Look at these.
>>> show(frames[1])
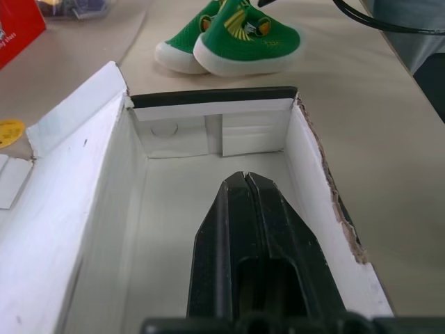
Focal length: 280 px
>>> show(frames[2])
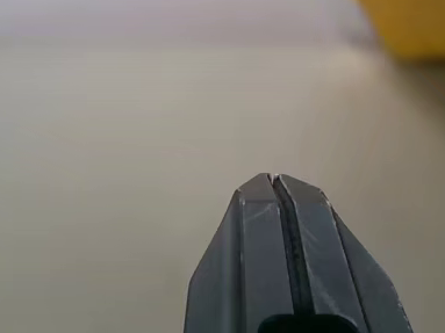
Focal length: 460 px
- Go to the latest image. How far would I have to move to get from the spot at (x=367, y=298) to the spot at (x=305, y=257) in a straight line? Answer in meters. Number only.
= 0.010
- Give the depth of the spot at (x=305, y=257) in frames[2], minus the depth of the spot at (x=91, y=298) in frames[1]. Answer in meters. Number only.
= -0.038
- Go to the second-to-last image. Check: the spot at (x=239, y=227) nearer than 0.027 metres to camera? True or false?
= False
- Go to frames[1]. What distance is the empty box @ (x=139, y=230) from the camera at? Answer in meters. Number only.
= 0.165
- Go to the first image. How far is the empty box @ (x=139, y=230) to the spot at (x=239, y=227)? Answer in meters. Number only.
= 0.117
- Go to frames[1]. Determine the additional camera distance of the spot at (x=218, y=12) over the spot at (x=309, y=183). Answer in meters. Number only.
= 0.073
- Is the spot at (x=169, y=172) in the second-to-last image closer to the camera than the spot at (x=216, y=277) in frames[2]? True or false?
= False
